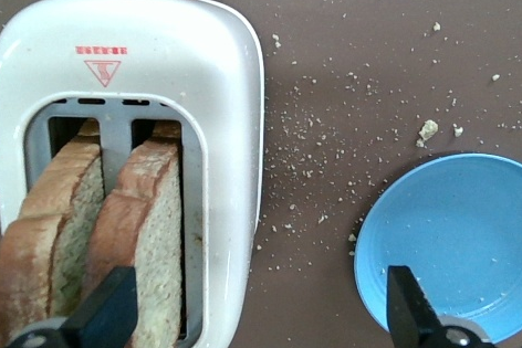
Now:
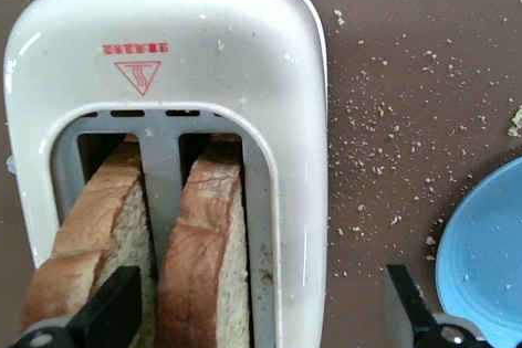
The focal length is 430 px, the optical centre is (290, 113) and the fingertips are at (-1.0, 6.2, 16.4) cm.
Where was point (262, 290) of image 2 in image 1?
[194, 250]
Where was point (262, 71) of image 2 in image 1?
[199, 71]
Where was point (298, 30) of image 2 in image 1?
[230, 43]
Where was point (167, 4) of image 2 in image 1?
[128, 18]
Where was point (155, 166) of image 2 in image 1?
[111, 145]
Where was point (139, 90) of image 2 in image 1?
[102, 82]
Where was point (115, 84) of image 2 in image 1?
[83, 77]
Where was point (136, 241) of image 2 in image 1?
[88, 214]
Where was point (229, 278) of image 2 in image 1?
[152, 240]
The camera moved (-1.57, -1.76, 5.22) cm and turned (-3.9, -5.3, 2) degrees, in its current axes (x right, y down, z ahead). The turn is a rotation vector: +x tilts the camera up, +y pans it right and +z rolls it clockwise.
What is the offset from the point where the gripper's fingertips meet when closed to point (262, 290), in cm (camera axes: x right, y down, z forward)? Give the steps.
Match in image 1: (194, 250)
Lens distortion: small
Without the rotation = (194, 250) rotated by (3.9, 5.3, -2) degrees = (241, 219)
Parallax in y = 219 - 290 = -71 px
Pixels from centre = 219 - 113 = 106 px
Depth = (focal length * move down - pixels from centre * move ahead) / parallax = (430 * (-1.76) - 106 * 5.22) / (-71) = (-756.8 - 553.32) / (-71) = -1310.12 / (-71) = 18.5 cm
Right of the camera = (x - centre x) * depth / focal length = (262 - 290) * 18.5 / 430 = -1.2 cm
Down from the camera = (y - centre y) * depth / focal length = (290 - 113) * 18.5 / 430 = 7.6 cm
From the fingertips = (right, down, depth) - fingertips = (-1.2, 7.6, 18.5) - (-1.0, 6.2, 16.4) = (-0.2, 1.4, 2.1) cm
Between the fingers? no
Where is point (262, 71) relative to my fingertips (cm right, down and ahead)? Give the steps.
Match in image 1: (199, 71)
Lens distortion: small
Without the rotation = (199, 71) rotated by (3.9, 5.3, -2) degrees = (237, 45)
Parallax in y = 45 - 71 = -26 px
Pixels from centre = 45 - 113 = -68 px
Depth = (focal length * move down - pixels from centre * move ahead) / parallax = (430 * (-1.76) - (-68) * 5.22) / (-26) = (-756.8 - (-354.96)) / (-26) = -401.84 / (-26) = 15.5 cm
Right of the camera = (x - centre x) * depth / focal length = (262 - 290) * 15.5 / 430 = -1.0 cm
Down from the camera = (y - centre y) * depth / focal length = (71 - 113) * 15.5 / 430 = -1.5 cm
From the fingertips = (right, down, depth) - fingertips = (-1.0, -1.5, 15.5) - (-1.0, 6.2, 16.4) = (0.0, -7.7, -0.9) cm
Between the fingers? no
